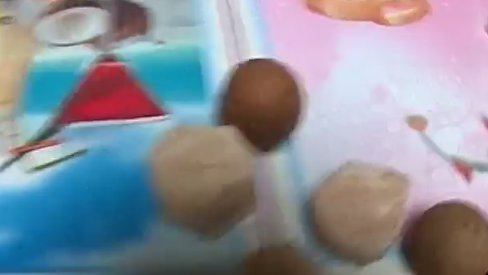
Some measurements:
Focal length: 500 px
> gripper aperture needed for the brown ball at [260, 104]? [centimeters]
2.1 centimeters
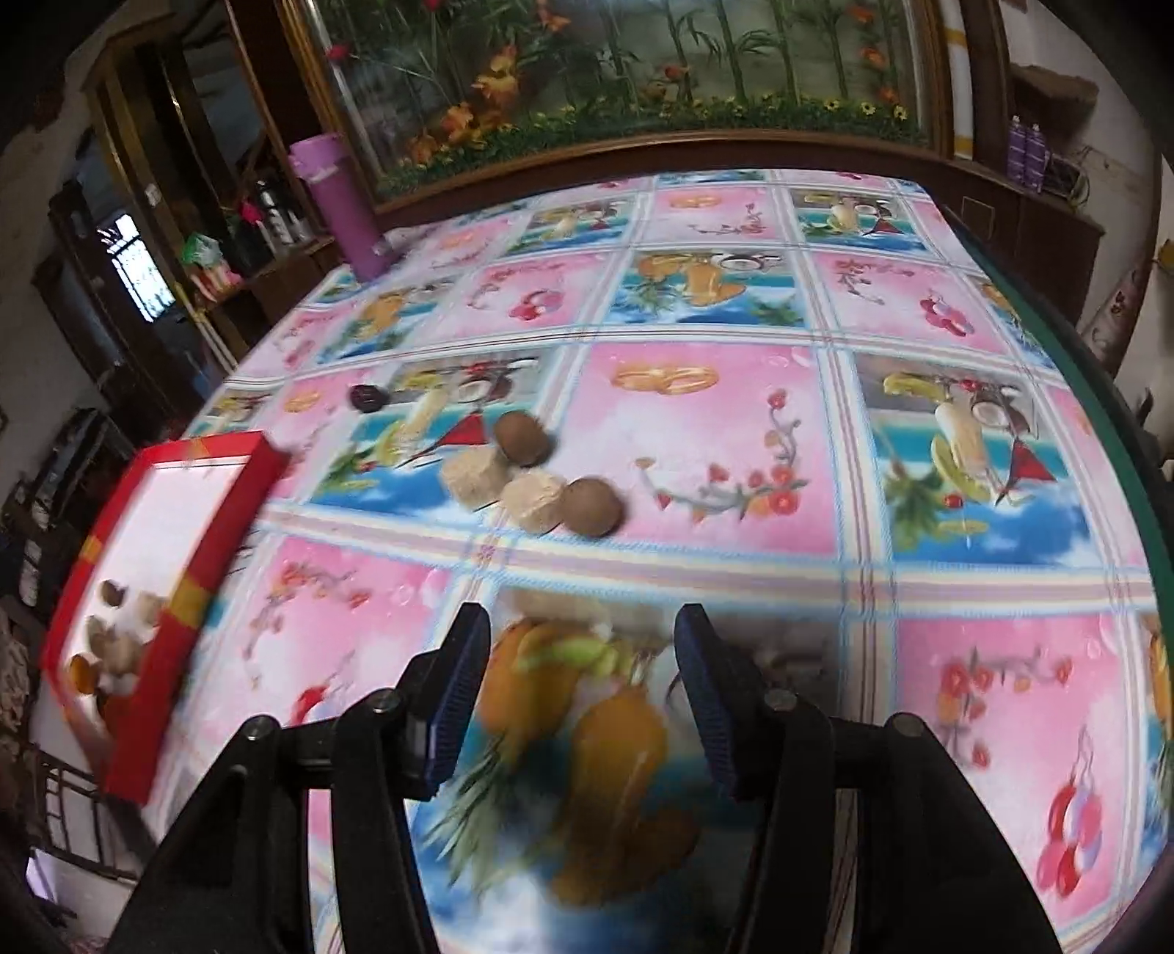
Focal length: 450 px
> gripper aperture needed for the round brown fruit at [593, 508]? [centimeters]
2.2 centimeters
